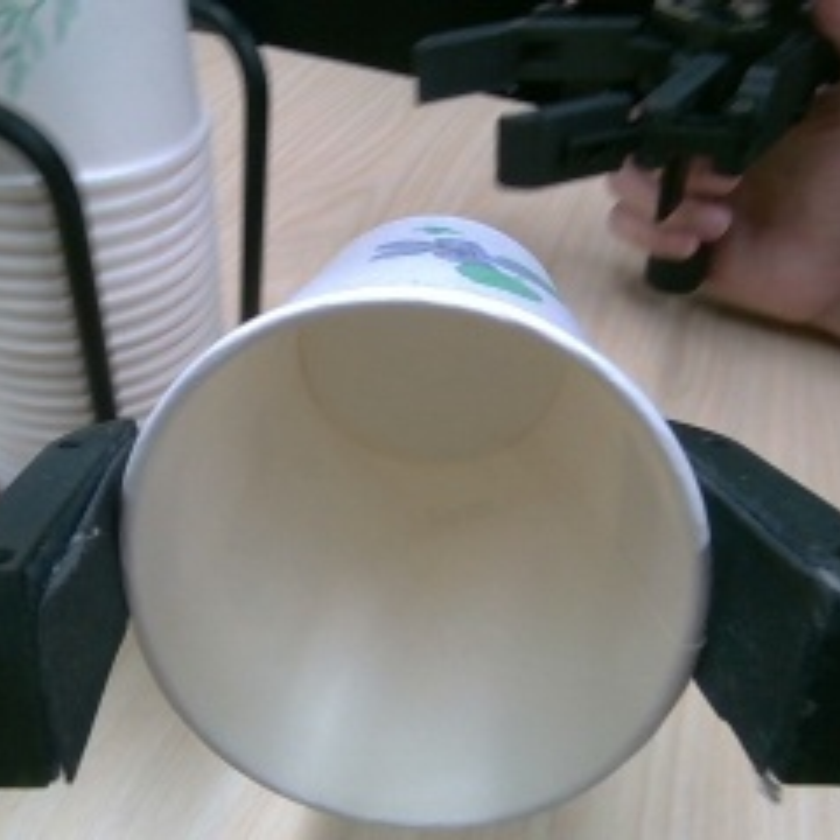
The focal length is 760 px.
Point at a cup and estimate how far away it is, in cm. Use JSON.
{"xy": [418, 526], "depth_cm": 13.4}
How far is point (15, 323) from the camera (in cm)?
16.6
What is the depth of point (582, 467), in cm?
11.5
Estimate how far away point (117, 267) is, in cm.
16.2
